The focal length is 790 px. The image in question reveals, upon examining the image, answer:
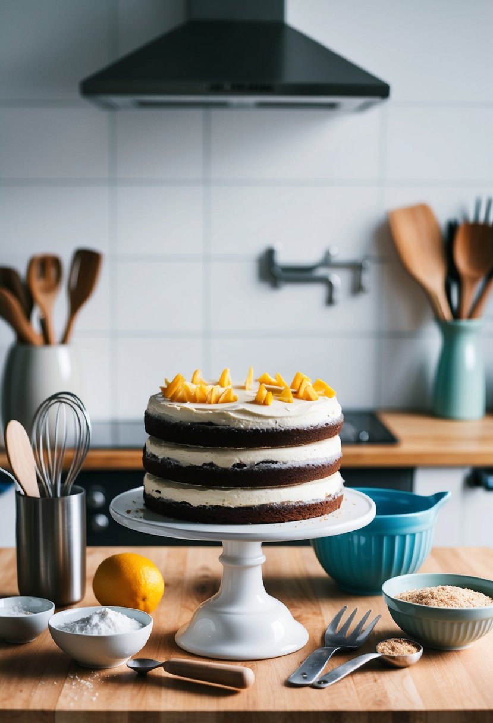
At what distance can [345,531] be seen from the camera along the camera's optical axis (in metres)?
1.03

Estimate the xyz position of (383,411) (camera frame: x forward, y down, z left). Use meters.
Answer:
(2.64, 0.17, -0.46)

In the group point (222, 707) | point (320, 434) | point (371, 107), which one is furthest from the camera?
point (371, 107)

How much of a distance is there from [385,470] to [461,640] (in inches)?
43.6

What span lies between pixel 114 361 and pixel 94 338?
0.10 meters

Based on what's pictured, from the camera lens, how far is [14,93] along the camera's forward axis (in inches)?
98.1

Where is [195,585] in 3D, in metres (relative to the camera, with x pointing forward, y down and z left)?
(1.30, 0.37, 0.08)

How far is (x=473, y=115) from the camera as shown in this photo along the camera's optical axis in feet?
8.38

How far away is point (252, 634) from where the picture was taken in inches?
41.2

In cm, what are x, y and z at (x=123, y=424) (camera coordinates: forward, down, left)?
(253, 20, 39)

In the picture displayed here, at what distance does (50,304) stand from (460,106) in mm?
1436

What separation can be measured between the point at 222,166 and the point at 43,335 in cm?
79

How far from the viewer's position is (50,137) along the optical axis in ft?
8.24

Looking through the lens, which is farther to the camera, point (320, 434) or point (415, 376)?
point (415, 376)

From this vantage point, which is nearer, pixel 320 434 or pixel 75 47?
pixel 320 434

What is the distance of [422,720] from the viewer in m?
0.88

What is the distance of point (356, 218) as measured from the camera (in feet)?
8.47

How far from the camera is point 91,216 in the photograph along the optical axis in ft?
8.36

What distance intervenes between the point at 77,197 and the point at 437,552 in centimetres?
165

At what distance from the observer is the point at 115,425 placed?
251 centimetres

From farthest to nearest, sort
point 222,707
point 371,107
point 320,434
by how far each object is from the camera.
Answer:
point 371,107 → point 320,434 → point 222,707

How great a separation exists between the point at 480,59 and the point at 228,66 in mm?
954

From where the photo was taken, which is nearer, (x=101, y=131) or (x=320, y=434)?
(x=320, y=434)
